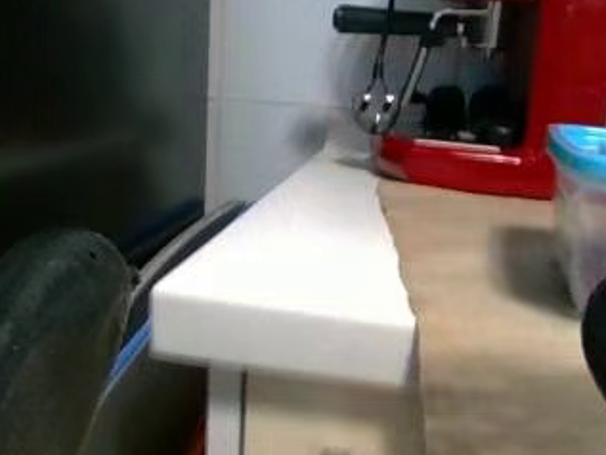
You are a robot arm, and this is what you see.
Give me the range from the camera to the surface at (431, 228). Give it in m.
0.534 m
How far is the surface at (314, 90) from the surface at (564, 35) in m?
0.333 m
Can you measure the surface at (431, 228) to the surface at (94, 304) in m?
0.459 m
Can you tell me which is farther away, the surface at (94, 304) or the surface at (564, 35)?
the surface at (564, 35)
does the surface at (348, 216) sit closer to the lens than the surface at (314, 90) does
Reply YES or NO.
YES
Camera distance of the surface at (303, 29) in m?
0.893 m
